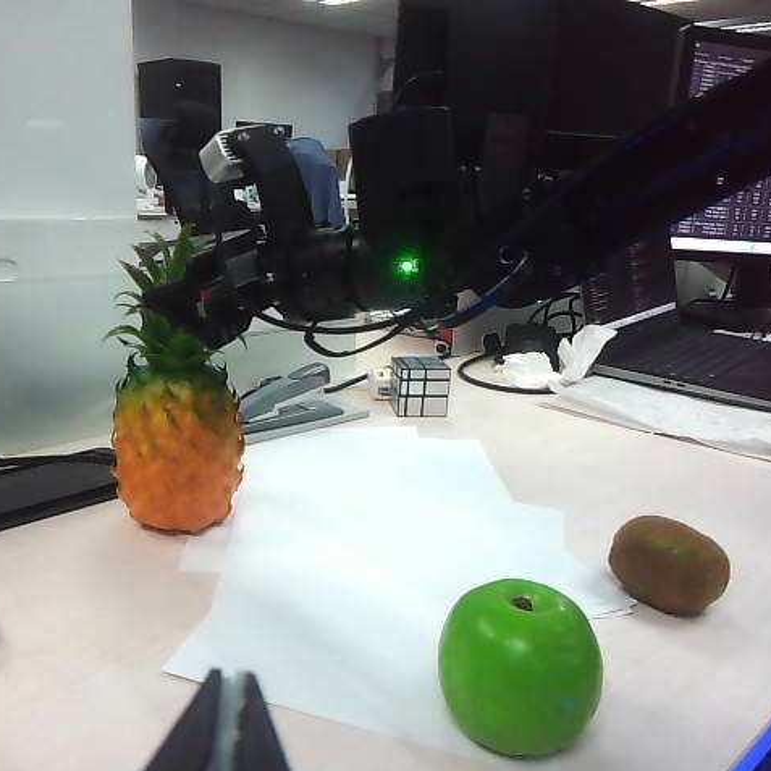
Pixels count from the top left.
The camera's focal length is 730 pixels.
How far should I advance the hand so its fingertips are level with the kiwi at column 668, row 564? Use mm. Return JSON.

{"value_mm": 289}

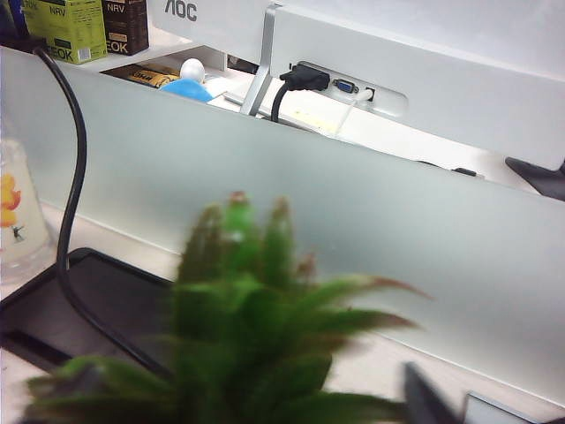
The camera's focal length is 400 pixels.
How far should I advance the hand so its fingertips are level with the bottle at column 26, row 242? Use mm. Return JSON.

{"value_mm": 207}

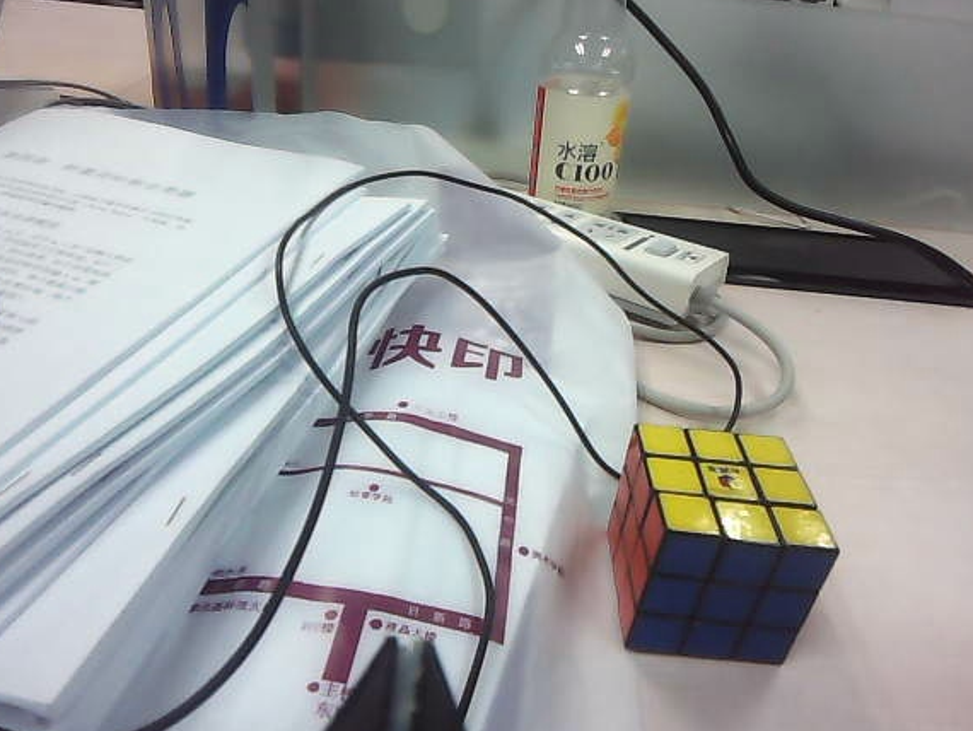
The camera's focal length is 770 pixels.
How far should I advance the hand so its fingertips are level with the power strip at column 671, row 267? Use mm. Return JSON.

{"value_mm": 346}

